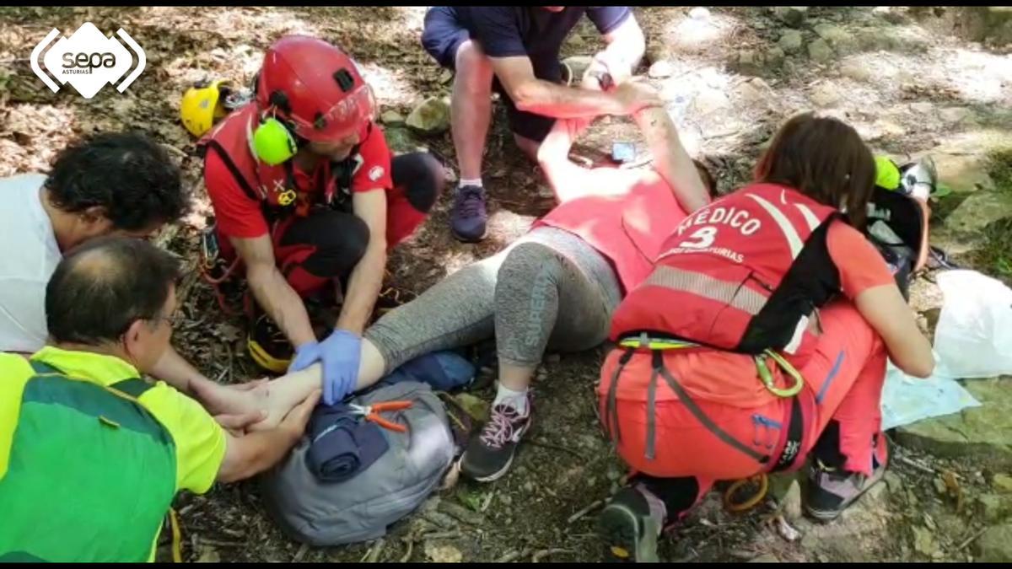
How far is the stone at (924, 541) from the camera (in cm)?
289.3
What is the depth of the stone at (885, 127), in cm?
468.4
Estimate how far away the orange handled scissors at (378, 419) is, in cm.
299.8
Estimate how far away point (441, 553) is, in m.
2.857
